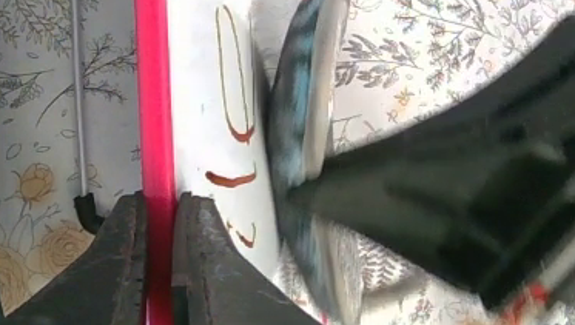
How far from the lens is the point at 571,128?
227 mm

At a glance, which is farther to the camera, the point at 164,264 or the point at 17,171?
the point at 17,171

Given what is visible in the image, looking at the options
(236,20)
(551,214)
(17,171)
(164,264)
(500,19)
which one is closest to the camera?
(164,264)

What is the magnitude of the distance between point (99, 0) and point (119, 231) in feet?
0.86

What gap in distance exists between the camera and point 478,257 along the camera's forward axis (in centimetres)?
26.1

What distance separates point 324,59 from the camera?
24.1cm

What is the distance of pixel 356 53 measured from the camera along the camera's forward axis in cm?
45.6

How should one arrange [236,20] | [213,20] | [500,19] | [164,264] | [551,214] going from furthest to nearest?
[500,19]
[551,214]
[236,20]
[213,20]
[164,264]

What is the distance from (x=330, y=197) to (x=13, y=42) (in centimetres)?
18.0

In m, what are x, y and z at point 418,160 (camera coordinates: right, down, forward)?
(0.045, -0.001, 0.244)

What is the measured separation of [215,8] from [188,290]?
121 mm

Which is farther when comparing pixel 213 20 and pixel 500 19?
pixel 500 19

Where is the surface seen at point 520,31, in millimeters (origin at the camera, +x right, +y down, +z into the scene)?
(184, -106, 563)

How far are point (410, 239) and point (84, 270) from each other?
18.7 cm

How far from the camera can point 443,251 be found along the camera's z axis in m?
0.27

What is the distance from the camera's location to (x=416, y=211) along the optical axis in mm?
257

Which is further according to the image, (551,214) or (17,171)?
(17,171)

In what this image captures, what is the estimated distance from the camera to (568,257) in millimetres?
242

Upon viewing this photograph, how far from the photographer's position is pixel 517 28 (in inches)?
22.07

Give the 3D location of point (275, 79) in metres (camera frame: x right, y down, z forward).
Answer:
(-0.006, -0.032, 0.254)

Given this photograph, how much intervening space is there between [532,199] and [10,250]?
235 millimetres

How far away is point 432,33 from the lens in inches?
19.69
